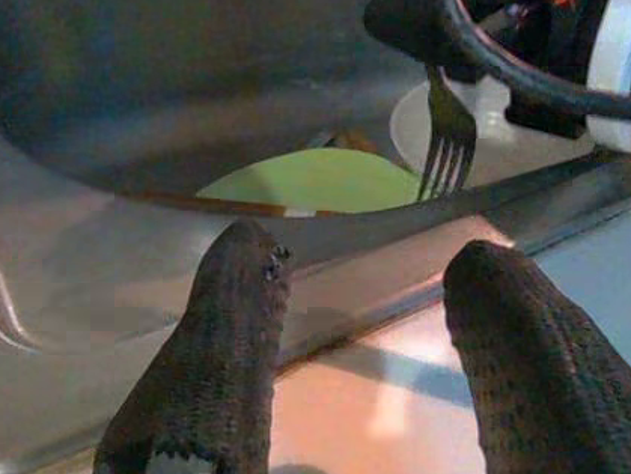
**Of the point at (172, 423) and the point at (51, 355), which has the smaller depth?**
the point at (172, 423)

**Camera-to-point at (342, 465) range? No need to be exact. Say it as you would aloud.**
one hundred thirteen millimetres

**Distance of the point at (321, 185) from the lens? No need to be exact. Say it as you would aloud.**
four hundred fifty-five millimetres

**Estimate the real-world distance between the point at (342, 465) and the point at (321, 185). No need to be exact. Say it as you would aloud.**
three hundred fifty-two millimetres

**How far away from the viewer does the point at (238, 425) sit? No need to be exact. Say it as you would aloud.**
sixty-three millimetres

**In this picture, how far from the camera is the point at (107, 324)? No need to be exact. Say it as you would aloud.**
one hundred twenty-seven millimetres

**From the camera, how far is the point at (514, 395)? No need to be exact. Say it as you would aloud.**
seventy-four millimetres

